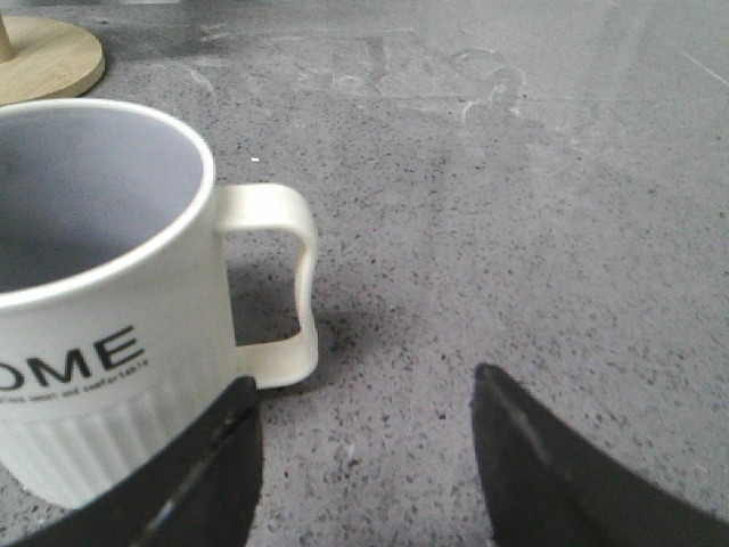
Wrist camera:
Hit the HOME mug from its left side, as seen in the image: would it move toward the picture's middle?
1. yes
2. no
1. yes
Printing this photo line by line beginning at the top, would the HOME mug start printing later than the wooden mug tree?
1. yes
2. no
1. yes
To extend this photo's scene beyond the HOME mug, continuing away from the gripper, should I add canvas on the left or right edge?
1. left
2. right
1. left
